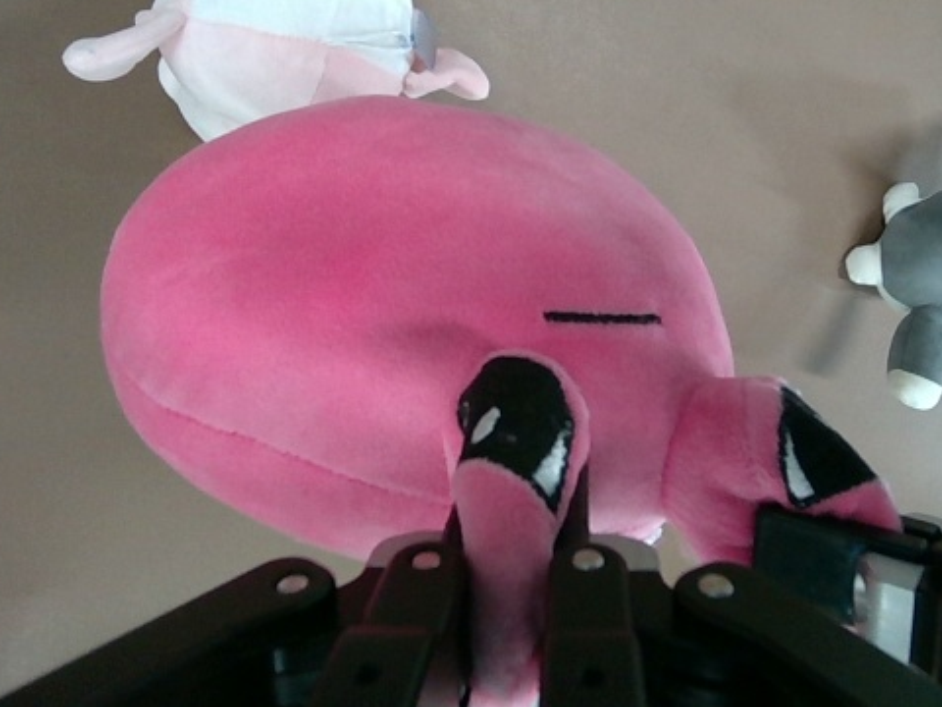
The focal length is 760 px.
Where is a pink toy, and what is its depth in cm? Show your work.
Position in the image: (391, 311)
Edge pixels: (293, 533), (681, 230)
Span in the image = sqrt((681 - 293)^2 + (533 - 230)^2) = 492 px
Actual span: about 11.7 cm
Distance = focal length * actual span / span in the image = 760 * 11.7 / 492 = 18.1 cm
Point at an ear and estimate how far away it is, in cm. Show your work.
Position in the image: (93, 59)
Edge pixels: (72, 70), (183, 20)
Span in the image = sqrt((183 - 72)^2 + (70 - 20)^2) = 122 px
Actual span: about 4.5 cm
Distance = focal length * actual span / span in the image = 760 * 4.5 / 122 = 28.0 cm
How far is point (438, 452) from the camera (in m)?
0.166
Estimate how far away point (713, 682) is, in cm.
10.7
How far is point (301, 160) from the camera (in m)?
0.189
